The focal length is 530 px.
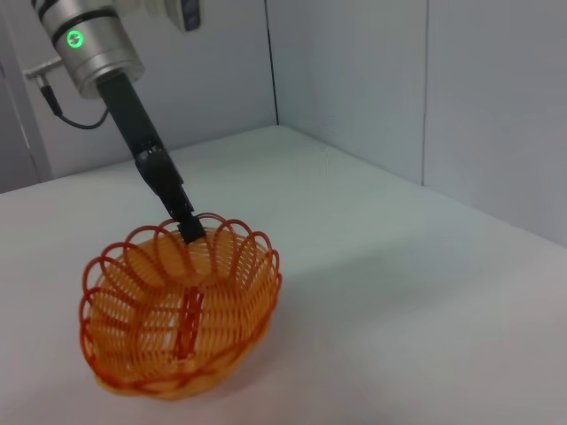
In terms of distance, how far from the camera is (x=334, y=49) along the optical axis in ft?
2.431

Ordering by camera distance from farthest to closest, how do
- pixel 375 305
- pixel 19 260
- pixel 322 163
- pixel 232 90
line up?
pixel 232 90 → pixel 322 163 → pixel 19 260 → pixel 375 305

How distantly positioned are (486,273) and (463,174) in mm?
147

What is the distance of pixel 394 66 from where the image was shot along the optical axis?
0.638m

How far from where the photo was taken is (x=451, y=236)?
1.767 feet

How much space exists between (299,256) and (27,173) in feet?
1.954

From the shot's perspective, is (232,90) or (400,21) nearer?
(400,21)

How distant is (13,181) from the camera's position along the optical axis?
0.921 metres

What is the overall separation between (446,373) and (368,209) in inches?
10.48

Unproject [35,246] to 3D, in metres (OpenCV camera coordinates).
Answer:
(-0.290, 0.038, 0.620)

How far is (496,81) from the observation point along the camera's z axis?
51.2cm

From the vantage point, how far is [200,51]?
2.891 ft

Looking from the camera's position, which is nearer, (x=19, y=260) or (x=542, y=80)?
(x=542, y=80)

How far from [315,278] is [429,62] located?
10.67 inches

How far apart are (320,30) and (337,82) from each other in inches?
3.06

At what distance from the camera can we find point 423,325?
0.422 m

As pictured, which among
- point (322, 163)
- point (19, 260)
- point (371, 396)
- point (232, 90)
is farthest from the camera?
point (232, 90)

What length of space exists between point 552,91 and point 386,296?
0.740 ft

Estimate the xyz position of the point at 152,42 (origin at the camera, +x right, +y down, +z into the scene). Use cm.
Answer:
(-21.2, -26.7, 84.0)

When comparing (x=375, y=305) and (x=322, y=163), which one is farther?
(x=322, y=163)

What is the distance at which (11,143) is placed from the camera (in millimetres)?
895

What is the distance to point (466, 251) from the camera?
0.512 metres

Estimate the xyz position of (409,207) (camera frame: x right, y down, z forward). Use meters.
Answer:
(0.136, -0.007, 0.607)
